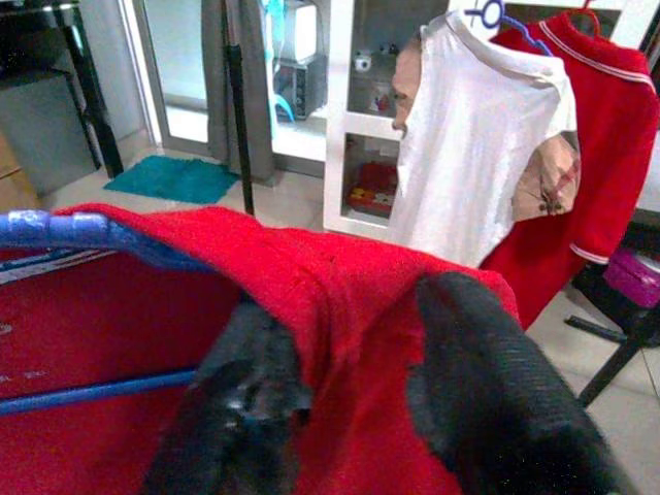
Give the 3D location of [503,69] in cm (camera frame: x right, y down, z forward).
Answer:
(26.0, -25.4, 61.2)

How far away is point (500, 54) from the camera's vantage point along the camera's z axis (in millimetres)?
604

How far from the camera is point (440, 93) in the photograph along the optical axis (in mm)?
729

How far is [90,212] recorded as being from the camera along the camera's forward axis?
0.09m

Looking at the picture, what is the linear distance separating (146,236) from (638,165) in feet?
2.20

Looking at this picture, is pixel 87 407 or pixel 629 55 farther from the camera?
pixel 629 55

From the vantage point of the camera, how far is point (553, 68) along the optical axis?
0.56 m

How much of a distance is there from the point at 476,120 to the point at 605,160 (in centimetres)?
19.8

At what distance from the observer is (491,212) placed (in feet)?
2.31

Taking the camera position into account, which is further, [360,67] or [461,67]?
[360,67]

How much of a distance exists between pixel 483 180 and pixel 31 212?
0.70 metres

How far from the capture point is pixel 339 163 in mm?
1248

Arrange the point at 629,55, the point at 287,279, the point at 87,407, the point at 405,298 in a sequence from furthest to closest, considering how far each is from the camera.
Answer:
the point at 629,55
the point at 87,407
the point at 405,298
the point at 287,279

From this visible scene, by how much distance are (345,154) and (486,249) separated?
0.61m

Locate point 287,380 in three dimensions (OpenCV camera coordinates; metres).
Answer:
(-0.006, 0.021, 0.063)

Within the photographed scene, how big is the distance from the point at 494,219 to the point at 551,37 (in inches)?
11.31

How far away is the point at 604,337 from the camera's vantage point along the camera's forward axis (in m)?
1.10

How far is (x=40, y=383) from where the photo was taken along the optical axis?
12.6 centimetres

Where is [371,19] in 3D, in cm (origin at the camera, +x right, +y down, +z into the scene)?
(10.8, -55.9, 104.2)

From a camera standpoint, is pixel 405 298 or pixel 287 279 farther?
pixel 405 298

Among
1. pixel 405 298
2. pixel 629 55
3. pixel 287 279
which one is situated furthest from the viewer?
pixel 629 55

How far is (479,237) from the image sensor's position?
74.6 centimetres

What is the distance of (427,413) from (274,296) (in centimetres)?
3.7
